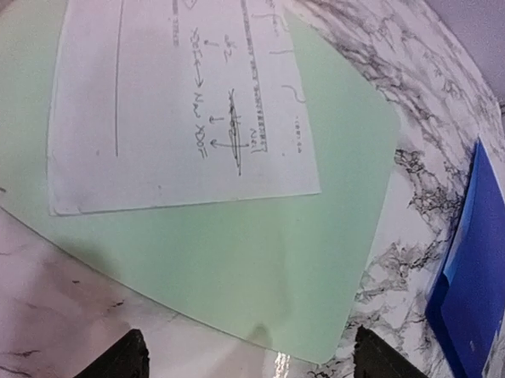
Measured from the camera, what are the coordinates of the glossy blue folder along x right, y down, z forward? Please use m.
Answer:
(0.229, 0.110, 0.233)
